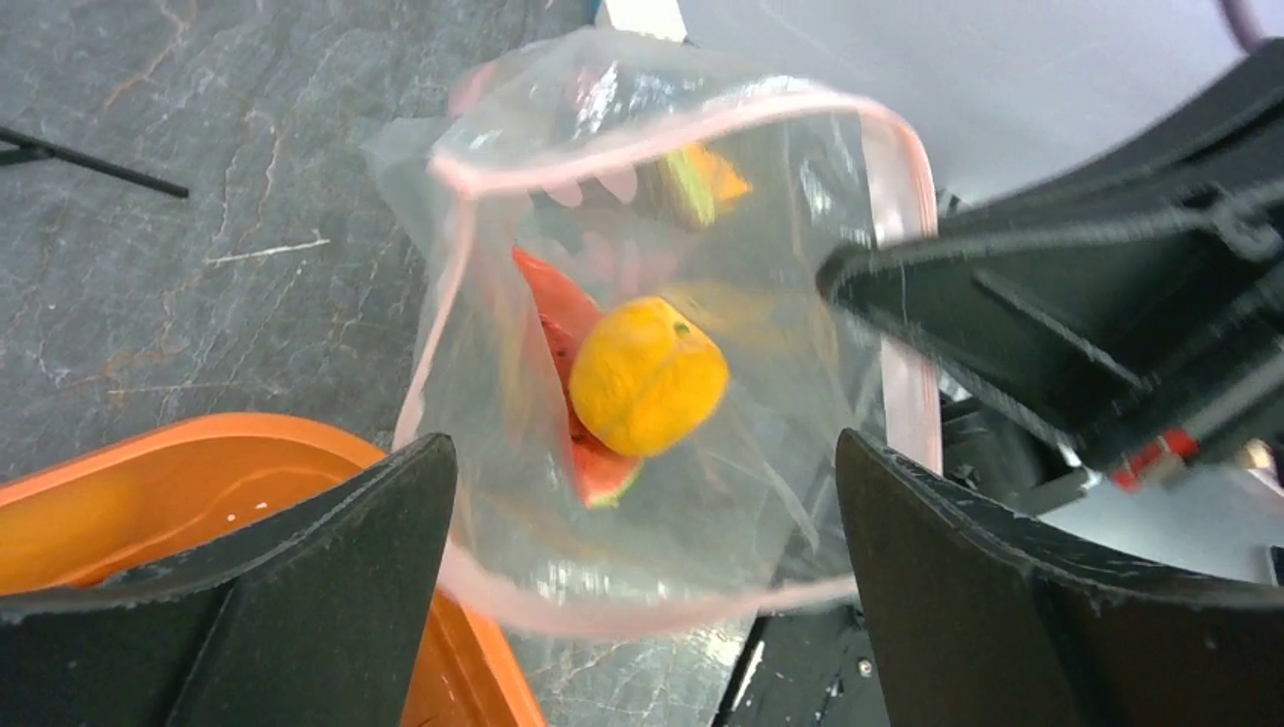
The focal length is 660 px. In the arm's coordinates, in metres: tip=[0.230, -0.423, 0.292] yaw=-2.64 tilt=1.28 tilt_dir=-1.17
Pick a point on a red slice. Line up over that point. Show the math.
Red slice: at (564, 336)
Where the gripper would land: (501, 559)
Gap right in the picture ~ 0.001 m
Gap up in the picture ~ 0.074 m
Picture right, in the arm's axes = (cos(yaw), sin(yaw)) = (cos(-2.64), sin(-2.64)) = (-0.877, -0.481)
Picture up, in the arm's axes = (-sin(yaw), cos(yaw)) = (0.481, -0.877)
Move = gap right * picture right + gap up * picture up = 0.001 * (-0.877, -0.481) + 0.074 * (0.481, -0.877) = (0.035, -0.065) m
Target = tip + move = (0.230, -0.423) + (0.035, -0.065) = (0.265, -0.488) m
Distance to move = sqrt(0.035**2 + (-0.065)**2) = 0.074 m
Lined up to begin with (within 0.02 m)? 0.074 >= 0.02, so no
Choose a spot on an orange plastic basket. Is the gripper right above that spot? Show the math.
Orange plastic basket: at (144, 499)
Where the gripper would land: (501, 559)
Gap right in the picture ~ -0.147 m
Gap up in the picture ~ 0.006 m
Picture right, in the arm's axes = (cos(yaw), sin(yaw)) = (cos(-2.64), sin(-2.64)) = (-0.877, -0.481)
Picture up, in the arm's axes = (-sin(yaw), cos(yaw)) = (0.481, -0.877)
Move = gap right * picture right + gap up * picture up = -0.147 * (-0.877, -0.481) + 0.006 * (0.481, -0.877) = (0.132, 0.065) m
Target = tip + move = (0.230, -0.423) + (0.132, 0.065) = (0.362, -0.358) m
Distance to move = sqrt(0.132**2 + 0.065**2) = 0.147 m
Lined up (within 0.02 m)? 0.147 >= 0.02, so no
